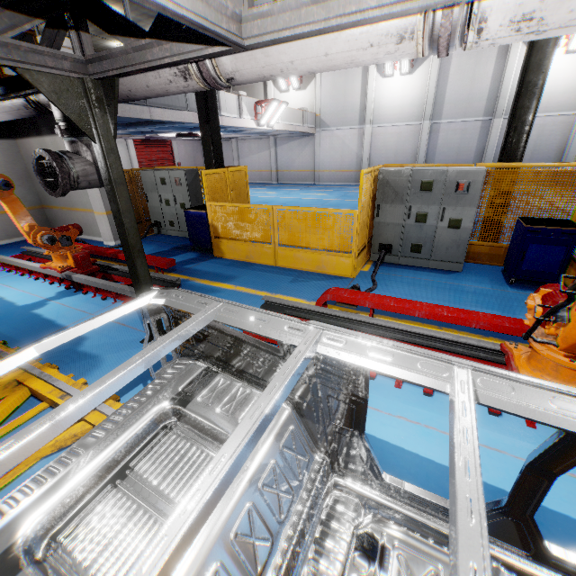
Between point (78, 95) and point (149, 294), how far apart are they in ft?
8.84

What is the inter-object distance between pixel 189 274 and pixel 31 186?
27.6ft

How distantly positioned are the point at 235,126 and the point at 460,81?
1458cm

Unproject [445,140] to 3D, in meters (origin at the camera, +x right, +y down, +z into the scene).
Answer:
(10.56, -9.89, 19.36)

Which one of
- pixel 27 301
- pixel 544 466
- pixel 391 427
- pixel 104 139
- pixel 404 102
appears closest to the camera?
pixel 544 466

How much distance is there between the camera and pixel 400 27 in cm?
193

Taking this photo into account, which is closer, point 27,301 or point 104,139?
point 104,139

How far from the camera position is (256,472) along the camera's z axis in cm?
164

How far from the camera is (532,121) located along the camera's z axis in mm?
6250

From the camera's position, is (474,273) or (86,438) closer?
(86,438)

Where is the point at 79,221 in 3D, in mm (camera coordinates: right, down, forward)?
(-7336, -2329, 10141)

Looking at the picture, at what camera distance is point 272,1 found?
549 inches

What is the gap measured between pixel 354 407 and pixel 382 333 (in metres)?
2.40

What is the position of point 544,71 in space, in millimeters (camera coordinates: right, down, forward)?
(5249, -4421, 5883)

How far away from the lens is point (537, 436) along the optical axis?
2863mm

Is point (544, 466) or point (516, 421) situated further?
point (516, 421)

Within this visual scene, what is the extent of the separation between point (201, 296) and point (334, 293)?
9.73 feet

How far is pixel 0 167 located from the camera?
961 centimetres

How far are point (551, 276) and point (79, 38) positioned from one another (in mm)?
8059

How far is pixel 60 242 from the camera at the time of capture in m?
6.34

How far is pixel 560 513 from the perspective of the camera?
2.26 m

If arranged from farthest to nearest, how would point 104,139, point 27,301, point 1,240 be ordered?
point 1,240, point 27,301, point 104,139

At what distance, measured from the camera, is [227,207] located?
7.30m
